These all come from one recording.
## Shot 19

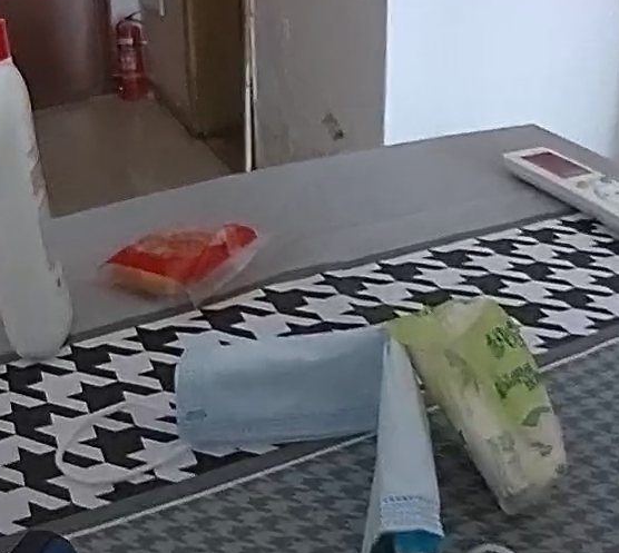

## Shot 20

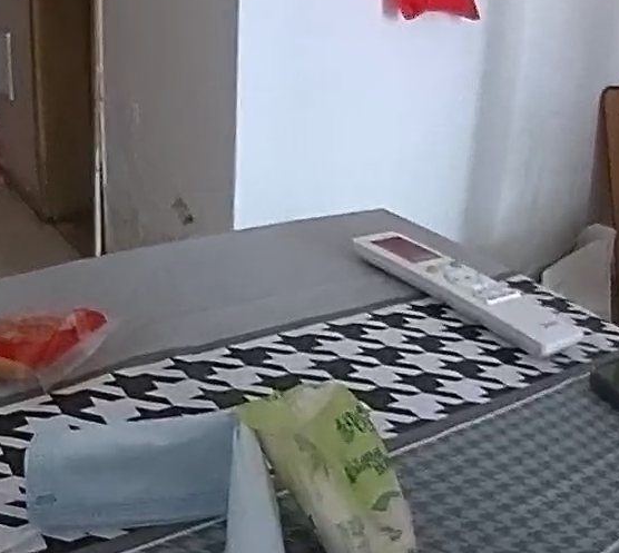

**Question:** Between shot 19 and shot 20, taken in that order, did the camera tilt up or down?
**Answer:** up

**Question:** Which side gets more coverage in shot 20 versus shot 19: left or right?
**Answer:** right

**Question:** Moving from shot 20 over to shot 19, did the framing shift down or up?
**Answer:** down

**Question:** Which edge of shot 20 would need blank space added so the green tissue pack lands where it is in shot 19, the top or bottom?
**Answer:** bottom

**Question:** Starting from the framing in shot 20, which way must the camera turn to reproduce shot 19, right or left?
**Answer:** left

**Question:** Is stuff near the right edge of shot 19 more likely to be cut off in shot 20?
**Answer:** no

